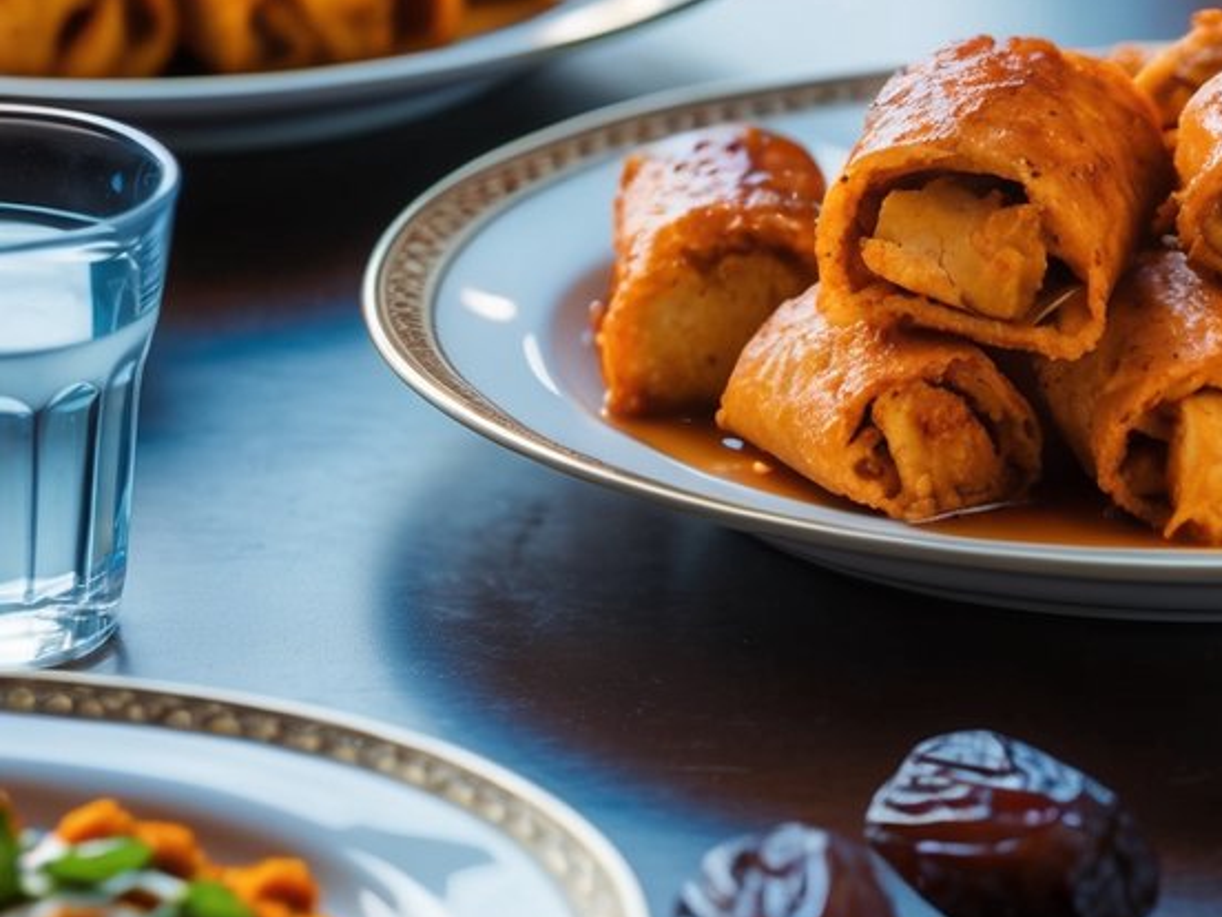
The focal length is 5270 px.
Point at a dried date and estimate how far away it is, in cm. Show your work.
Location: (1015, 842)
Endpoints: (882, 785), (1152, 900)
Apparent size = √((1152 - 882)² + (900 - 785)²) = 293 px
True size ≈ 4.0 cm
Depth = focal length × true size / apparent size = 5270 × 4.0 / 293 = 71.9 cm
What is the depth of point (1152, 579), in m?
0.775
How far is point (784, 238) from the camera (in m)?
0.875
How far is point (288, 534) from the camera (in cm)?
85.3
